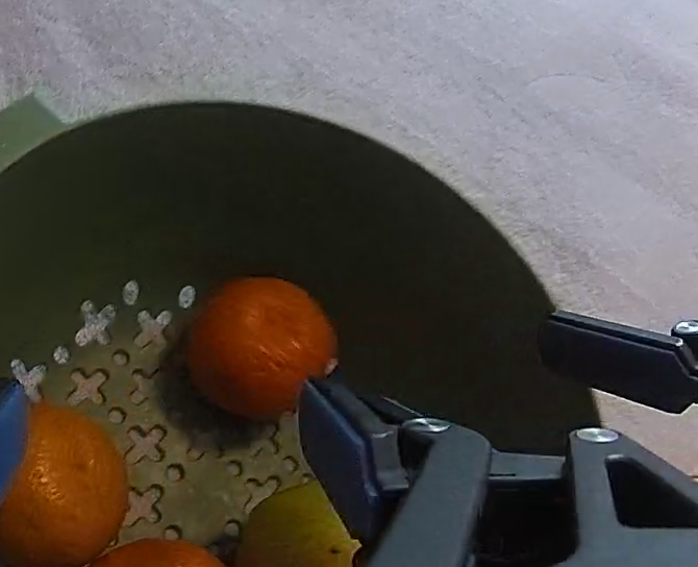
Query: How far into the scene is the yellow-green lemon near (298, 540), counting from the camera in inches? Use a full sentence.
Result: From the look of it, the yellow-green lemon near (298, 540) is 7.8 inches from the camera.
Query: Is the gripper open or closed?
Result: The gripper is open.
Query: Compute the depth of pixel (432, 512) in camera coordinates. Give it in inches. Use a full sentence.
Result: From where the picture was taken, pixel (432, 512) is about 3.4 inches away.
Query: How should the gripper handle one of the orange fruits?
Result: It should grasp the fruit gently around its sides, using only enough force to lift it without bruising the skin.
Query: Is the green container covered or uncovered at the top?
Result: The green container is uncovered at the top.
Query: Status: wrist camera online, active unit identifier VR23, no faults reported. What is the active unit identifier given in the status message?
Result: VR23
